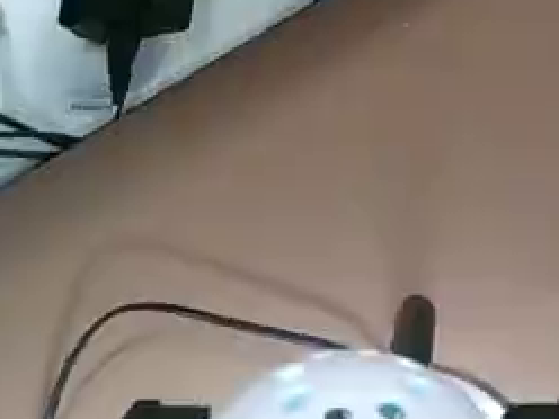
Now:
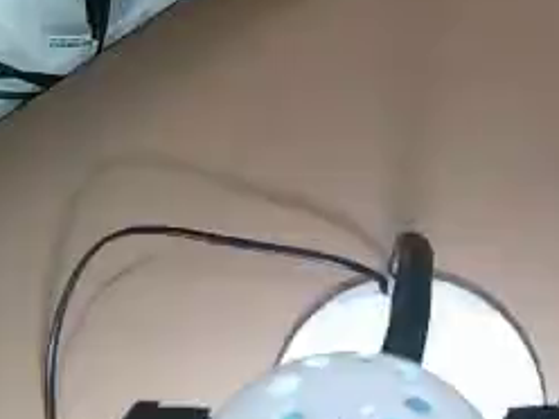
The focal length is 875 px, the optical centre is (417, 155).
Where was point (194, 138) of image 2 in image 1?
[202, 208]
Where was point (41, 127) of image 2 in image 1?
[55, 187]
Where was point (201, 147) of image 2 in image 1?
[208, 217]
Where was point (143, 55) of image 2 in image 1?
[159, 122]
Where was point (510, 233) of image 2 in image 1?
[508, 323]
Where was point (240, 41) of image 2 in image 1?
[254, 114]
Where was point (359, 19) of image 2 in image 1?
[373, 98]
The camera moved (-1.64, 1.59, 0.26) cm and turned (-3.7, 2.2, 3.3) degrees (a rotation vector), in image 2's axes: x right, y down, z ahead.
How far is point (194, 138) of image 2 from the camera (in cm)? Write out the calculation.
Match in image 1: (202, 208)
Lens distortion: small
With the camera's turn undone = (202, 208) rotated by (3.7, -2.2, -3.3) degrees = (168, 165)
Parallax in y = 165 - 138 = 27 px
Pixels from centre = 165 - 155 = 10 px
Depth = (focal length * move down - pixels from centre * move ahead) / parallax = (875 * 1.59 - 10 * 0.26) / 27 = (1391.25 - 2.6) / 27 = 1388.65 / 27 = 51.4 cm
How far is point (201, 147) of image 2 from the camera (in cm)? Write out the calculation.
Match in image 1: (208, 217)
Lens distortion: small
With the camera's turn undone = (208, 217) rotated by (3.7, -2.2, -3.3) degrees = (175, 174)
Parallax in y = 174 - 147 = 27 px
Pixels from centre = 174 - 155 = 19 px
Depth = (focal length * move down - pixels from centre * move ahead) / parallax = (875 * 1.59 - 19 * 0.26) / 27 = (1391.25 - 4.94) / 27 = 1386.31 / 27 = 51.3 cm
